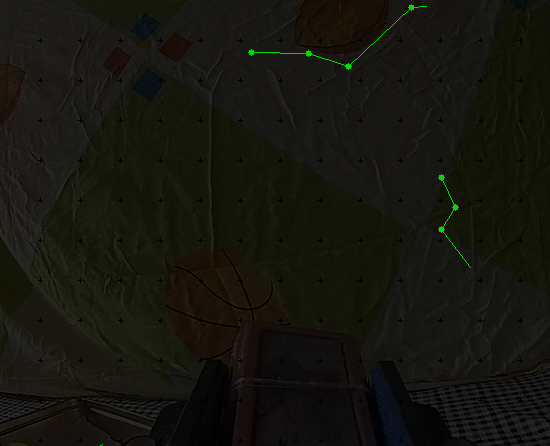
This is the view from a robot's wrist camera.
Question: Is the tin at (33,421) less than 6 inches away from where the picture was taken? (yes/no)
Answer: No.

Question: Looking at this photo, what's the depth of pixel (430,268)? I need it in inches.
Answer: Approximately 17.7 inches.

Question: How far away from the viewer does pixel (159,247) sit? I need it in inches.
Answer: Depth: 19.1 inches.

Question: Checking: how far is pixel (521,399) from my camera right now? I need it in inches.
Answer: About 14.2 inches from the camera.

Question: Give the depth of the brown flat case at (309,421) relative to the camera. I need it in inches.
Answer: Somewhere near 3.6 inches.

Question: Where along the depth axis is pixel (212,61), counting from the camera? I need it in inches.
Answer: Close to 19.6 inches.

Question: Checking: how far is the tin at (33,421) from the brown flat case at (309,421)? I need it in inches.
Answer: Around 15.8 inches, point to point.

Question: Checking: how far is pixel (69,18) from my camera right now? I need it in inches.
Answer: About 20.9 inches from the camera.

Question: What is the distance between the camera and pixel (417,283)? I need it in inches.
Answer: I'd estimate 17.7 inches.

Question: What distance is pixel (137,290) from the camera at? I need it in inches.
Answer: Depth: 19.1 inches.

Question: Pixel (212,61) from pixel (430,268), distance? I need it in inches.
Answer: Close to 15.1 inches.

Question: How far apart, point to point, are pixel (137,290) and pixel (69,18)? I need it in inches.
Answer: Estimated: 18.1 inches.

